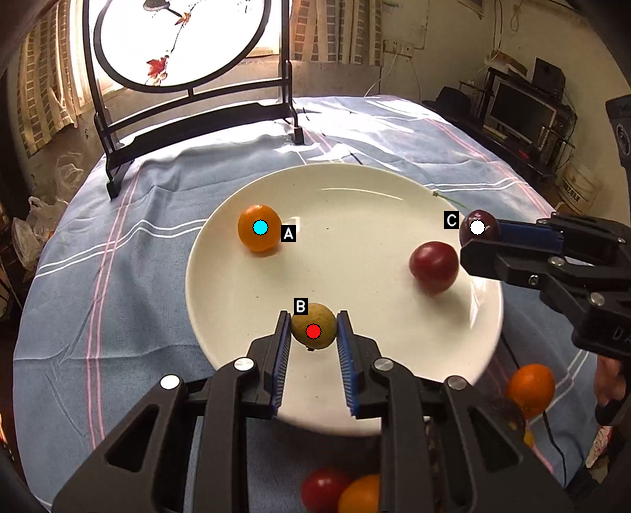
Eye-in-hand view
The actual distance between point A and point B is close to 11.3 centimetres.
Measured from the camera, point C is 10.1 centimetres away.
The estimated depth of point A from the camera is 19.6 centimetres.
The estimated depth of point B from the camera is 11.0 centimetres.
